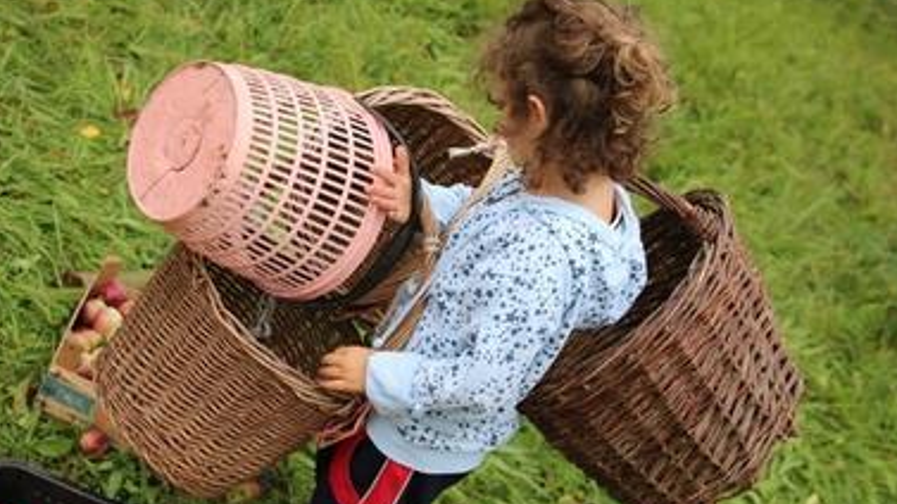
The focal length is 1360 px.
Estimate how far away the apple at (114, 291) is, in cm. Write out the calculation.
Edge pixels: (103, 282), (122, 305)
True size ~ 6.1 cm
Apparent size = sqrt((122 - 103)**2 + (305 - 282)**2) = 30 px
Distance from the camera = focal length * true size / apparent size = 1360 * 6.1 / 30 = 276.5 cm
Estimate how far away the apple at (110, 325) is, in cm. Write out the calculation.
Edge pixels: (120, 311), (101, 338)
True size ~ 6.6 cm
Apparent size = sqrt((120 - 101)**2 + (338 - 311)**2) = 33 px
Distance from the camera = focal length * true size / apparent size = 1360 * 6.6 / 33 = 272.0 cm
